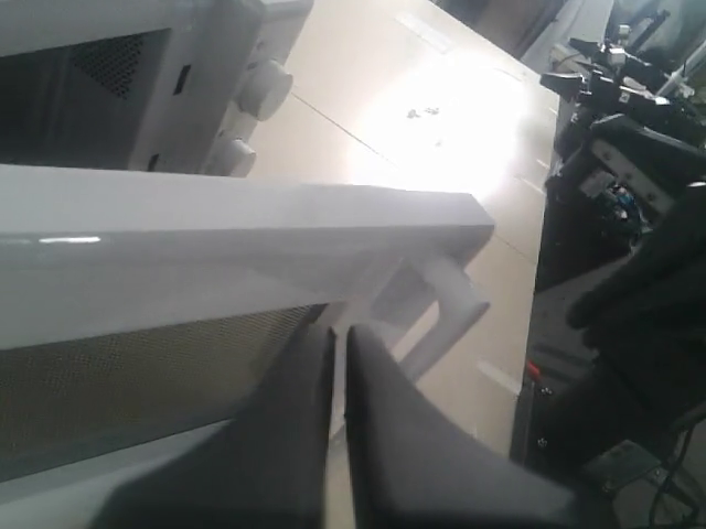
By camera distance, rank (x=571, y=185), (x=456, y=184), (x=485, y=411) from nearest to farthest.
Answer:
(x=485, y=411), (x=456, y=184), (x=571, y=185)

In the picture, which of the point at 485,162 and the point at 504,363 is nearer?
the point at 504,363

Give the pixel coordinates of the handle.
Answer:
[441, 321]

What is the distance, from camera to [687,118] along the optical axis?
45.26 inches

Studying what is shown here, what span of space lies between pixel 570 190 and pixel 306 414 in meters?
1.207

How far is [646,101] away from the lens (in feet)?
3.626

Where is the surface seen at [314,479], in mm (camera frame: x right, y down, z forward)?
(-4, 27, 61)

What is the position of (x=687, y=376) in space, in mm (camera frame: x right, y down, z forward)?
(269, 109, 438)

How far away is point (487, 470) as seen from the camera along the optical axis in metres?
0.064

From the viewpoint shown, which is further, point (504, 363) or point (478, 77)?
point (478, 77)

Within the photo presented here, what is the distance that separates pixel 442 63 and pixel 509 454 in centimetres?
108.9

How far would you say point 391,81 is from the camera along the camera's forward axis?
3.644 ft

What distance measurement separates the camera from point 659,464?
1.620ft

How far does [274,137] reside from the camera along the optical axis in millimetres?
739

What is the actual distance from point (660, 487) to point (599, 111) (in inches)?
31.22

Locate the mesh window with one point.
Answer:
(132, 375)

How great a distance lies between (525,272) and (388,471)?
2.522 ft

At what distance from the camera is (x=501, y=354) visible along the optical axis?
0.622 metres

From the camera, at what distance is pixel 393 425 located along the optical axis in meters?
0.076
